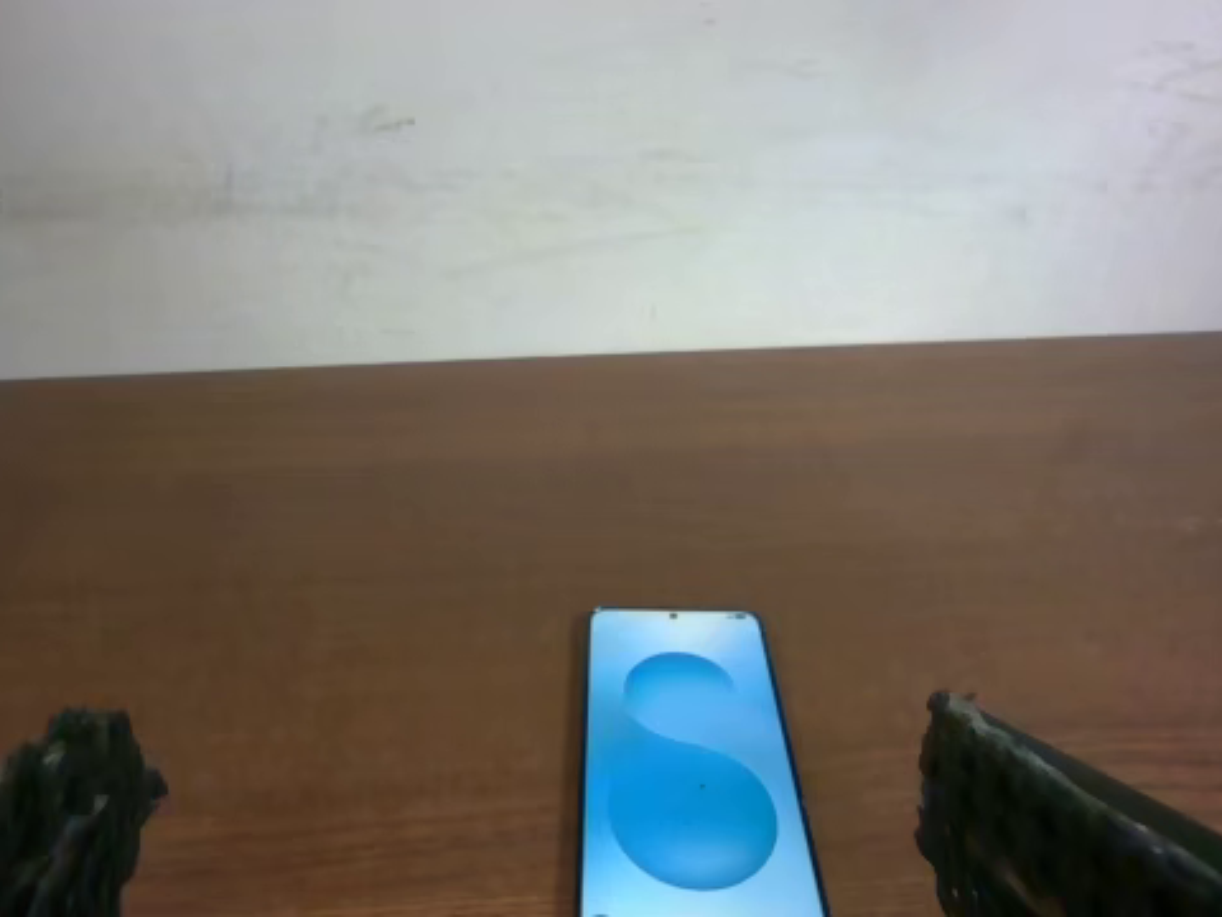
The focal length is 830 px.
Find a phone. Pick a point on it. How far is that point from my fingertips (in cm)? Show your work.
Where the fingertips would meet: pixel (530, 753), depth ≈ 9.5 cm
Phone: pixel (698, 849), depth ≈ 26.4 cm
Ahead = object depth - fingertip depth = 26.4 - 9.5 = 16.9 cm
Right of the fingertips ≈ 5.2 cm
Down from the fingertips ≈ 9.1 cm
Total distance = √(ahead² + right² + down²) = √(16.9² + 5.2² + 9.1²) = 19.9 cm
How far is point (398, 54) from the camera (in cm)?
52.1
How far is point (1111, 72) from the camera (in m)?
0.550
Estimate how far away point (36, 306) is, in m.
0.582
